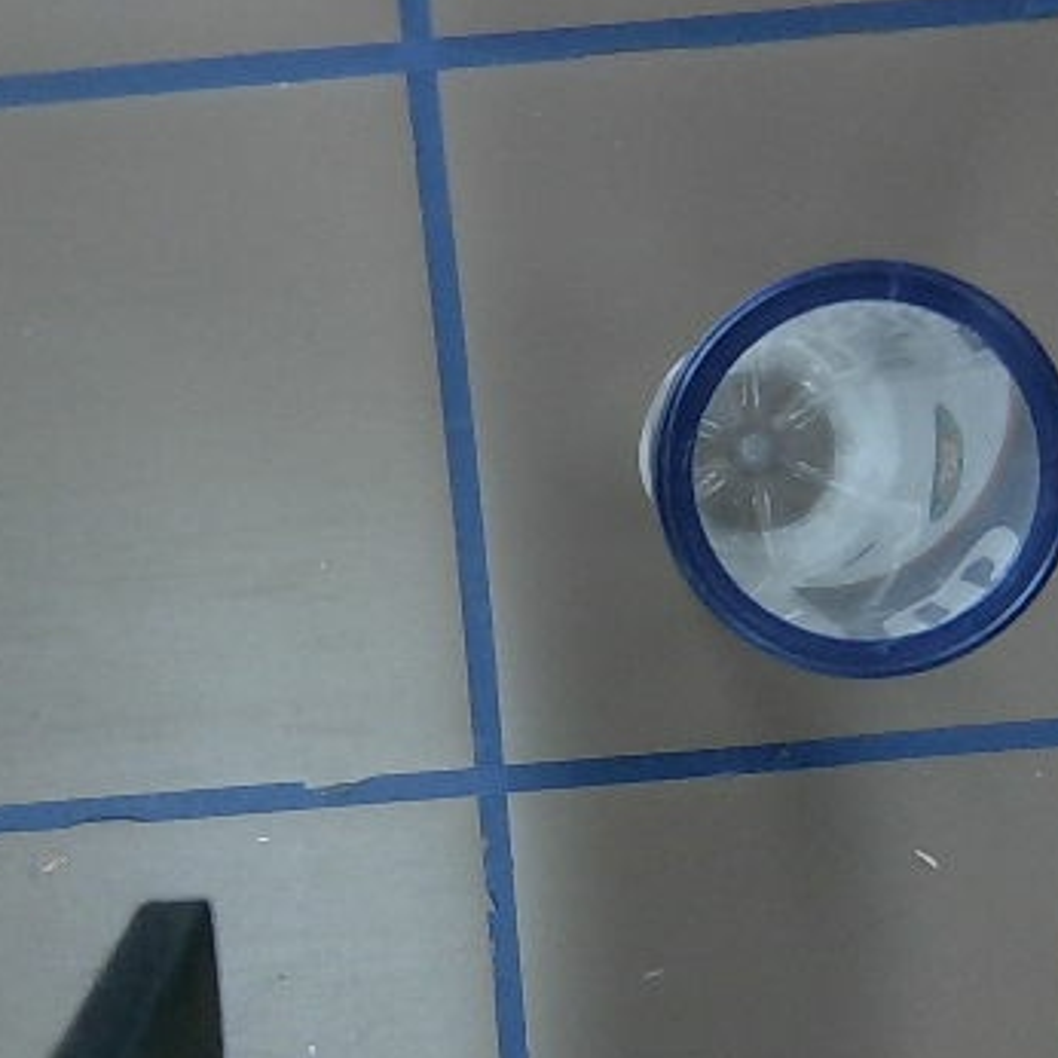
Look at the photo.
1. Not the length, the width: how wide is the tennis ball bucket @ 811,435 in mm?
97
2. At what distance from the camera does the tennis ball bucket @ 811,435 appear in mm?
469
